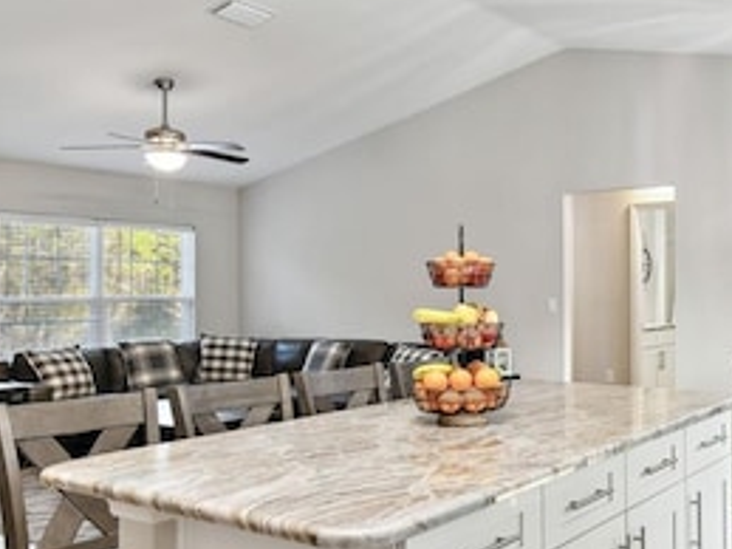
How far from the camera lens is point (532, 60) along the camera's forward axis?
706 cm

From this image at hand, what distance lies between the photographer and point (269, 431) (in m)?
2.47

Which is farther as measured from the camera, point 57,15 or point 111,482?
point 57,15

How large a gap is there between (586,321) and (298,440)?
6.30 m

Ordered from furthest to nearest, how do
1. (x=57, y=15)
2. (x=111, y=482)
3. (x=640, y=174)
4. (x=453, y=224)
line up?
(x=453, y=224)
(x=640, y=174)
(x=57, y=15)
(x=111, y=482)

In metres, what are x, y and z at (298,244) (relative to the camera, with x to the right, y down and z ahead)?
(-0.60, -0.29, 8.83)

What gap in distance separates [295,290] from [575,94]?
3.54 meters

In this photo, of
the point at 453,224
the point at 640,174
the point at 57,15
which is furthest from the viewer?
the point at 453,224

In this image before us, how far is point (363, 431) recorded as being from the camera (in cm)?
240

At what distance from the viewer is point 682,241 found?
6036 mm

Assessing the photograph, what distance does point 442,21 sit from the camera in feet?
19.6

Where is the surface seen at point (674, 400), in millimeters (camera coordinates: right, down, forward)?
(1072, 438, 2784)

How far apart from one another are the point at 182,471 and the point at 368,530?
0.66 meters

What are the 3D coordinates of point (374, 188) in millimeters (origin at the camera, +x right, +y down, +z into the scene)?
(137, -807, 8210)

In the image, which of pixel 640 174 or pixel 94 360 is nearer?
pixel 640 174

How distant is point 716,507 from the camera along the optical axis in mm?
2704

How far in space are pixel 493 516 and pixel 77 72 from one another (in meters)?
5.06

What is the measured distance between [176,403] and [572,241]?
17.0 feet

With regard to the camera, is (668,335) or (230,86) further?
(668,335)

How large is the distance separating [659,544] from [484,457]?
766 millimetres

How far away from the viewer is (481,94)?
24.5ft

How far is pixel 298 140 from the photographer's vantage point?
8.07 metres

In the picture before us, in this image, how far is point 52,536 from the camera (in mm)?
2203
